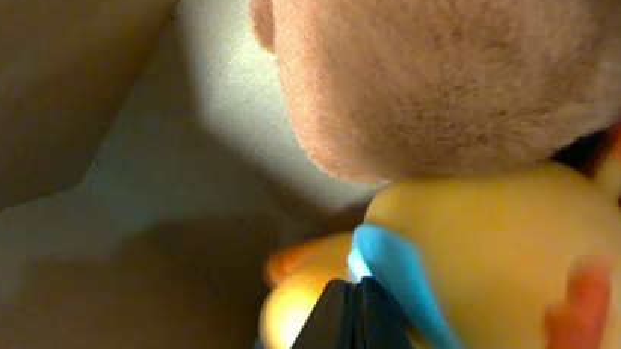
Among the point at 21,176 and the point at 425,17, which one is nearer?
the point at 425,17

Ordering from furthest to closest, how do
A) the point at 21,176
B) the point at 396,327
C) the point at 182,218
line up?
1. the point at 182,218
2. the point at 21,176
3. the point at 396,327

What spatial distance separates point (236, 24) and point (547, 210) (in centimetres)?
10.7

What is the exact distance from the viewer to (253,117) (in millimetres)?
156

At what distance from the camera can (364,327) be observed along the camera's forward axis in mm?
73

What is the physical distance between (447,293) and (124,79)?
0.121 meters

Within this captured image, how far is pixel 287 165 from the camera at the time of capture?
0.513 ft

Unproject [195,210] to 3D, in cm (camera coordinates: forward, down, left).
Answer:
(16.8, 1.2, 3.8)

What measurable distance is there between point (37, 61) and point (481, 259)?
0.109 metres

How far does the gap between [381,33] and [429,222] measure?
3.4 centimetres

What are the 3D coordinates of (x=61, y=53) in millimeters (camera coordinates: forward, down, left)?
(124, -30, 62)

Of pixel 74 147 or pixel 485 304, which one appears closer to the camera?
pixel 485 304

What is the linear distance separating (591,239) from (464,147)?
26mm

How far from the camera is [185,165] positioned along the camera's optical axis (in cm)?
16.5

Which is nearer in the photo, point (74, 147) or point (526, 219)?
point (526, 219)

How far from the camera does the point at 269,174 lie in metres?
0.159

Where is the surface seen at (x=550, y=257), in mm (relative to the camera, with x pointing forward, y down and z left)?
(80, 14, -40)

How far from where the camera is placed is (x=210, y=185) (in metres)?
0.165

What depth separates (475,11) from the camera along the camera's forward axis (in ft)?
0.242

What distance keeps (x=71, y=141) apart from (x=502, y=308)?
133 millimetres

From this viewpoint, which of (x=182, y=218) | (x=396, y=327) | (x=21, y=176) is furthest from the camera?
(x=182, y=218)

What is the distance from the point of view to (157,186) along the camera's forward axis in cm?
16.9

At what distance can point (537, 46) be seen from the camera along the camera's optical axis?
0.074 metres
